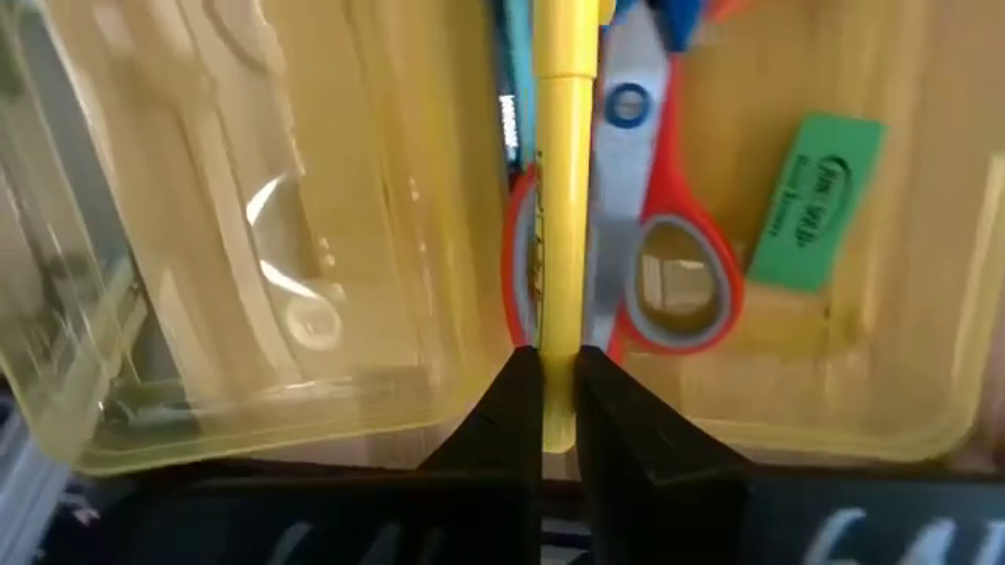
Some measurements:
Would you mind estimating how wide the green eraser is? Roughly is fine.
Roughly 2 cm
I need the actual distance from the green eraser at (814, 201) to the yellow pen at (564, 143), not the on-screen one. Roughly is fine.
Roughly 8 cm
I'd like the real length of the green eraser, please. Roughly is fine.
Roughly 5 cm
